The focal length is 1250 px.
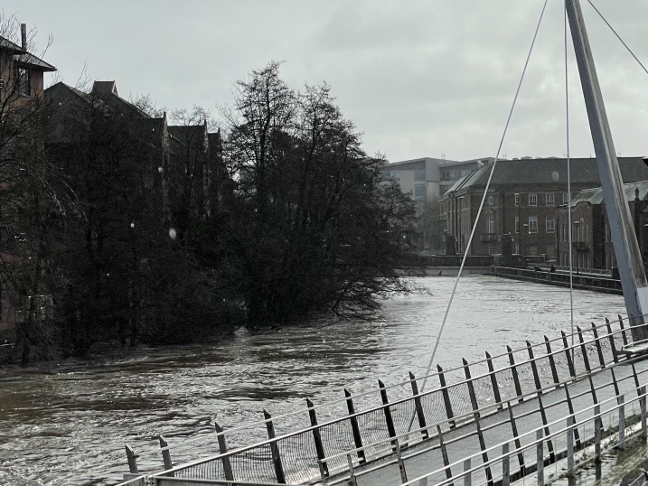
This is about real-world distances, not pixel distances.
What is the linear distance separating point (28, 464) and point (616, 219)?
20152 mm

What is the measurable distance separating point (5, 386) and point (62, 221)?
10.9 meters

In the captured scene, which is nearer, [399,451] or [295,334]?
[399,451]

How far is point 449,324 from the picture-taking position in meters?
57.7

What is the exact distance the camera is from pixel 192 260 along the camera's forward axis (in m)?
56.6

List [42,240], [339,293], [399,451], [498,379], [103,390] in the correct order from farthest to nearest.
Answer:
1. [339,293]
2. [42,240]
3. [103,390]
4. [498,379]
5. [399,451]

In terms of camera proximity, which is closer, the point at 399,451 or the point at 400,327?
the point at 399,451

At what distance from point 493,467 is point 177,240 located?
44038mm

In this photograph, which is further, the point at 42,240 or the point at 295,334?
the point at 295,334

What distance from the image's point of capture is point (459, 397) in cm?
2108

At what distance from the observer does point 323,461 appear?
13.0 meters

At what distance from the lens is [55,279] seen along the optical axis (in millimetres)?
43140

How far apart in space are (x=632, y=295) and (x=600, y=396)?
12.2 metres

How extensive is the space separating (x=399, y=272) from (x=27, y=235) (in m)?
39.1

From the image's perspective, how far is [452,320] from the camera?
6063 centimetres

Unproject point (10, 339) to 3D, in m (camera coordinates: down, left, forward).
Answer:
(3.86, 12.57, 50.21)

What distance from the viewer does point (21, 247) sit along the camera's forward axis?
41724mm

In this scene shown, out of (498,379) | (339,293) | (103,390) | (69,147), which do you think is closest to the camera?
(498,379)

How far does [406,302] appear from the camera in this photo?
78.3 meters

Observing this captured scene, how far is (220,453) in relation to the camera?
45.9ft

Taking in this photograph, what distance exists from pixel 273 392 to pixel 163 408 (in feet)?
13.1

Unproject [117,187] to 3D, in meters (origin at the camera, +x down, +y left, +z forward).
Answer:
(-2.36, 8.77, 52.96)

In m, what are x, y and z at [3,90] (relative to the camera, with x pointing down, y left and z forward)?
(-5.50, 11.59, 45.13)
